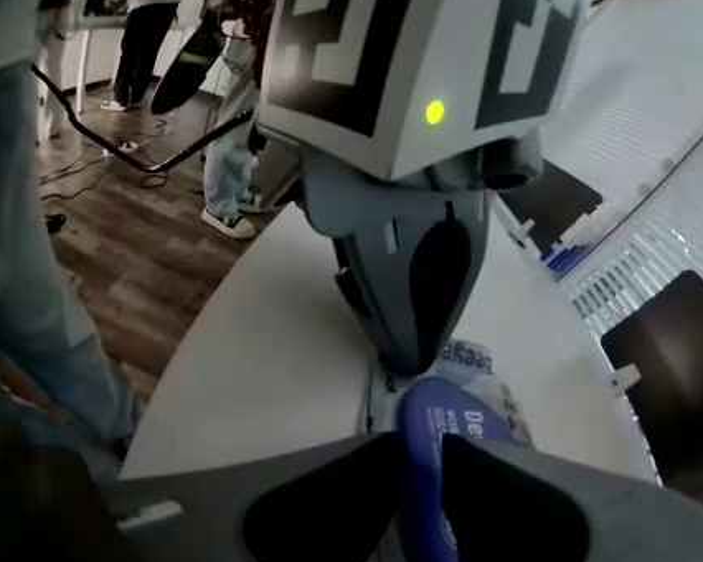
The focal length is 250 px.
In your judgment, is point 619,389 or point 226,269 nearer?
point 619,389

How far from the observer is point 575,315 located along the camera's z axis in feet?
1.32

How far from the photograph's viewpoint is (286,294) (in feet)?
0.55

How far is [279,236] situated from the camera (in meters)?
0.21

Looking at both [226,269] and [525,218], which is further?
[226,269]

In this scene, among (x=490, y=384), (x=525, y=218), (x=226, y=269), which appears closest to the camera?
(x=490, y=384)

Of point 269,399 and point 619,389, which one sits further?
point 619,389

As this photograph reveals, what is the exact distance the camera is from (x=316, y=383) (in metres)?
0.13

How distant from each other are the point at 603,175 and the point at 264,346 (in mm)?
872

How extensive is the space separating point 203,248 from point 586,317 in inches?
58.65

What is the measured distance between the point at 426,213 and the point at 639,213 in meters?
0.66

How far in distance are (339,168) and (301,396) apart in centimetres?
10.6

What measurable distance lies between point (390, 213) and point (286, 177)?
0.140 ft

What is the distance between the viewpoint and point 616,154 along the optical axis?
0.42m

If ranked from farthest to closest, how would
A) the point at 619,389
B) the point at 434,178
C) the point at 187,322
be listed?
the point at 187,322 > the point at 619,389 > the point at 434,178

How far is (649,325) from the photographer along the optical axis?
234mm

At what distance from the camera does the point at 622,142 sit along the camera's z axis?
0.40 metres

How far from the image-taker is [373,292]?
111 mm

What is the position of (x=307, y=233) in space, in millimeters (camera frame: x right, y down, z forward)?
(-39, -42, 224)

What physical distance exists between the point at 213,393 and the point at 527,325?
1.098 ft

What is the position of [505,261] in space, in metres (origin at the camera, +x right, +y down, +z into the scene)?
(0.284, -0.042, 0.406)

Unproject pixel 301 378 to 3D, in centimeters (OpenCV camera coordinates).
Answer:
(-2.8, 5.1, 13.0)

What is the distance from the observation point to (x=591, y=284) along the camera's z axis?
16.34 inches
